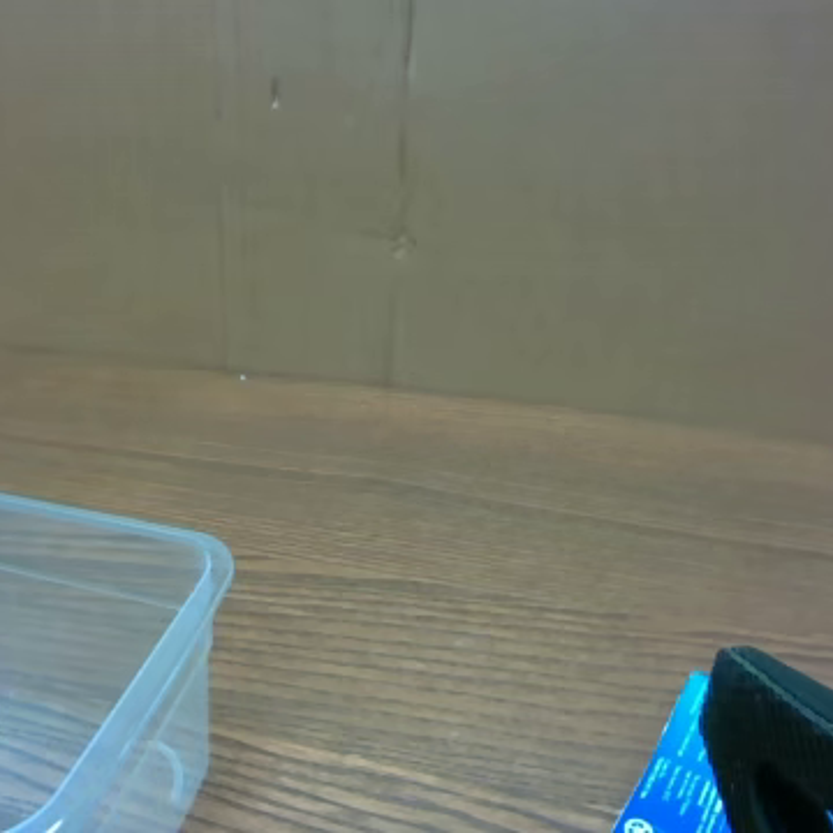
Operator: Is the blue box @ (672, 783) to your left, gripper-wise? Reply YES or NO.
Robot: NO
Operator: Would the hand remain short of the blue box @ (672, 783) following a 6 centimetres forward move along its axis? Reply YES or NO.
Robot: YES
